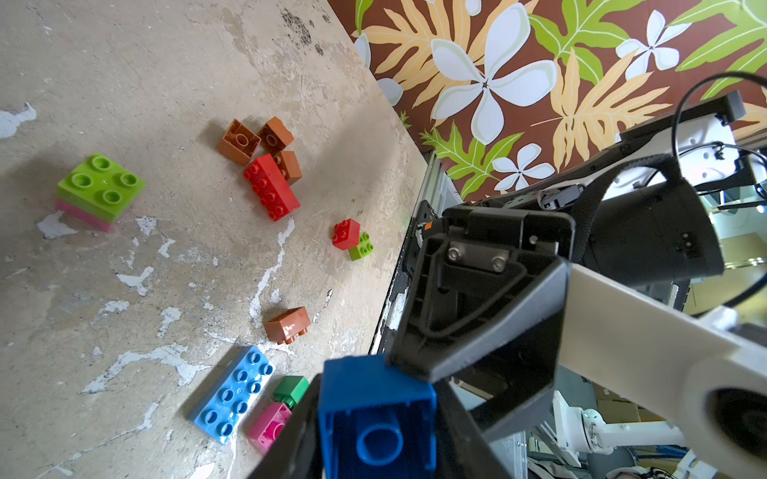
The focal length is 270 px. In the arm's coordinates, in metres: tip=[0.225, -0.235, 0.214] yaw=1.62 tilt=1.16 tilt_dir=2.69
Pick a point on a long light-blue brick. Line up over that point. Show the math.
Long light-blue brick: at (233, 394)
Spot straight below the gripper: (196, 383)
Offset right in the picture ≈ 0.022 m
Offset up in the picture ≈ -0.007 m
Picture right, in the arm's axes = (cos(yaw), sin(yaw)) = (cos(1.62), sin(1.62)) = (-0.049, 0.999)
Picture up, in the arm's axes = (-sin(yaw), cos(yaw)) = (-0.999, -0.049)
Move = offset right × picture right + offset up × picture up = 0.022 × (-0.049, 0.999) + (-0.007) × (-0.999, -0.049) = (0.006, 0.022) m
New position = tip + move = (0.225, -0.235) + (0.006, 0.022) = (0.231, -0.213) m
Distance to move = √(0.006² + 0.022²) = 0.023 m
Already lined up (within 0.02 m)? 0.023 ≥ 0.02, so no
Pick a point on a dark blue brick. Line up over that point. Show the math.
Dark blue brick: at (378, 414)
Spot straight below the gripper: (196, 383)
Offset right in the picture ≈ -0.014 m (measured in the arm's xy plane; from this camera angle, the point appears right of the landing spot)
Offset up in the picture ≈ -0.005 m
Picture right, in the arm's axes = (cos(yaw), sin(yaw)) = (cos(1.62), sin(1.62)) = (-0.049, 0.999)
Picture up, in the arm's axes = (-sin(yaw), cos(yaw)) = (-0.999, -0.049)
Move = offset right × picture right + offset up × picture up = -0.014 × (-0.049, 0.999) + (-0.005) × (-0.999, -0.049) = (0.006, -0.014) m
New position = tip + move = (0.225, -0.235) + (0.006, -0.014) = (0.231, -0.249) m
Distance to move = √(0.006² + (-0.014)²) = 0.015 m
Already lined up (within 0.02 m)? 0.015 < 0.02, so yes
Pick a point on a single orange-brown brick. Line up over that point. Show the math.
Single orange-brown brick: at (288, 326)
Spot straight below the gripper: (196, 383)
Offset right in the picture ≈ 0.058 m
Offset up in the picture ≈ 0.046 m
Picture right, in the arm's axes = (cos(yaw), sin(yaw)) = (cos(1.62), sin(1.62)) = (-0.049, 0.999)
Picture up, in the arm's axes = (-sin(yaw), cos(yaw)) = (-0.999, -0.049)
Move = offset right × picture right + offset up × picture up = 0.058 × (-0.049, 0.999) + 0.046 × (-0.999, -0.049) = (-0.049, 0.056) m
New position = tip + move = (0.225, -0.235) + (-0.049, 0.056) = (0.176, -0.179) m
Distance to move = √((-0.049)² + 0.056²) = 0.074 m
Already lined up (within 0.02 m)? 0.074 ≥ 0.02, so no
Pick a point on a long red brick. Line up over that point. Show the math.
Long red brick: at (272, 193)
Spot straight below the gripper: (196, 383)
Offset right in the picture ≈ 0.019 m
Offset up in the picture ≈ 0.173 m
Picture right, in the arm's axes = (cos(yaw), sin(yaw)) = (cos(1.62), sin(1.62)) = (-0.049, 0.999)
Picture up, in the arm's axes = (-sin(yaw), cos(yaw)) = (-0.999, -0.049)
Move = offset right × picture right + offset up × picture up = 0.019 × (-0.049, 0.999) + 0.173 × (-0.999, -0.049) = (-0.174, 0.011) m
New position = tip + move = (0.225, -0.235) + (-0.174, 0.011) = (0.051, -0.224) m
Distance to move = √((-0.174)² + 0.011²) = 0.174 m
Already lined up (within 0.02 m)? 0.174 ≥ 0.02, so no
